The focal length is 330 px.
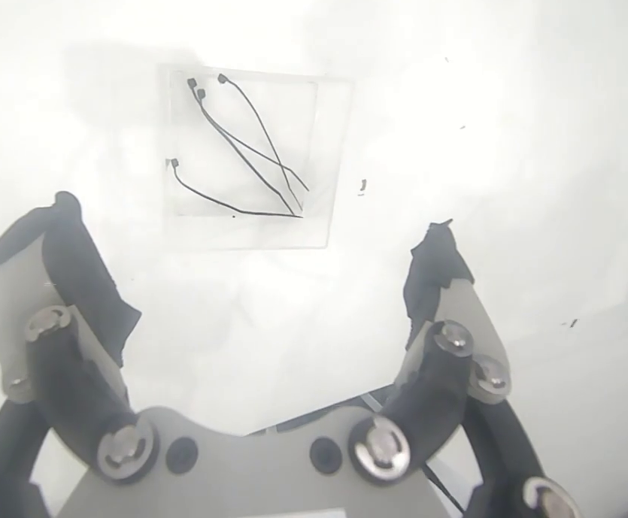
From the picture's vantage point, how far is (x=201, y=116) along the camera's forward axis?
0.177 meters

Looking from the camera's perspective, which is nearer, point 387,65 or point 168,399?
point 387,65

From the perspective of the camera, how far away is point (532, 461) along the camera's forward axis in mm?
85

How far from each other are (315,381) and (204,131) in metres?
0.233

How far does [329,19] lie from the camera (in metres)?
0.175

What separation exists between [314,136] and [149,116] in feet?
0.327

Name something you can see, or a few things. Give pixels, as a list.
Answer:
- shallow clear square tray [335, 160]

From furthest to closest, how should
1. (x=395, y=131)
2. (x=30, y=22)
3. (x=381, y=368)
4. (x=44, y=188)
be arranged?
(x=381, y=368)
(x=395, y=131)
(x=44, y=188)
(x=30, y=22)

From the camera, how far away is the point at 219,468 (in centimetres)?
6.0

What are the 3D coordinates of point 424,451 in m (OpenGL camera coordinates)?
(0.019, -0.035, -0.072)

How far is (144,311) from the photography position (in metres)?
0.226

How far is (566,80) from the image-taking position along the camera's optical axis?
0.246m

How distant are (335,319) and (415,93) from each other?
0.575 ft

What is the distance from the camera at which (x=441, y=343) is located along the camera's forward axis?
0.089m

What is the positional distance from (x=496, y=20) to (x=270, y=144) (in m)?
0.157

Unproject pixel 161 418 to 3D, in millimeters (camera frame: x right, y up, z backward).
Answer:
(-30, -30, -64)

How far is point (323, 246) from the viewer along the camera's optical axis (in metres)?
0.248

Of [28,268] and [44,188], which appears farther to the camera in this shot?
[44,188]
